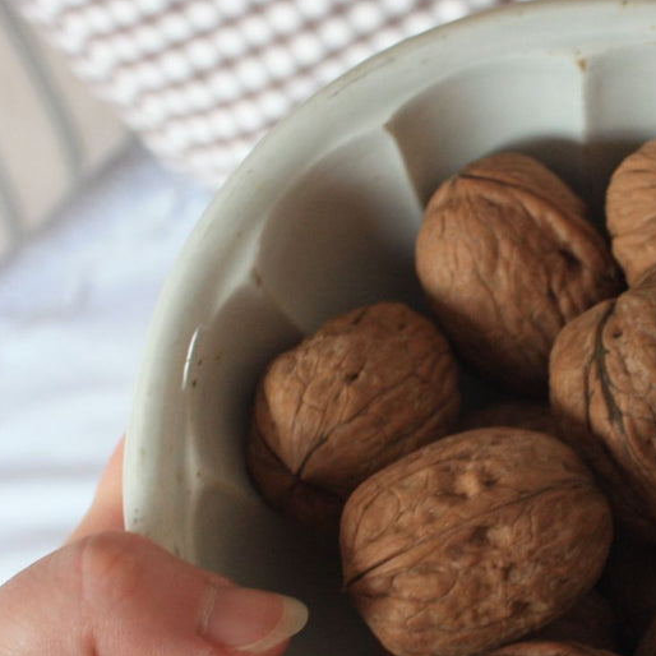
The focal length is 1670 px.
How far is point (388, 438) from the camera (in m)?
0.270
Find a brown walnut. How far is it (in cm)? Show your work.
Position in the image: (472, 543)
Opposite edges: (349, 594), (597, 489)
Span in pixels = sqrt((597 - 349)^2 + (594 - 489)^2) = 269 px
True span ≈ 4.1 cm
Distance from the camera = focal length * true span / span in pixels = 1670 * 4.1 / 269 = 25.5 cm
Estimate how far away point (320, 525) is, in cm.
27.6
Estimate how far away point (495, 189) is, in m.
0.271
